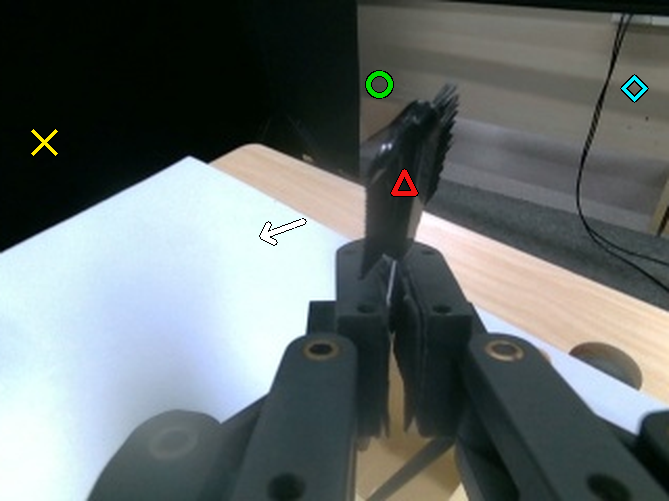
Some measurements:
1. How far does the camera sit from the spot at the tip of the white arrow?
Approx. 468 millimetres.
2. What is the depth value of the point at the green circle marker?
Approx. 1660 millimetres.
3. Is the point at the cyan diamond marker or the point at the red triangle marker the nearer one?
The point at the red triangle marker.
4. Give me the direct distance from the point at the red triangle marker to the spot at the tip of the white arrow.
Approx. 399 millimetres.
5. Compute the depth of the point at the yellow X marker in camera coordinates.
Approx. 1130 millimetres.
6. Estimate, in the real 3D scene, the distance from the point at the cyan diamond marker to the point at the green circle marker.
Approx. 823 millimetres.
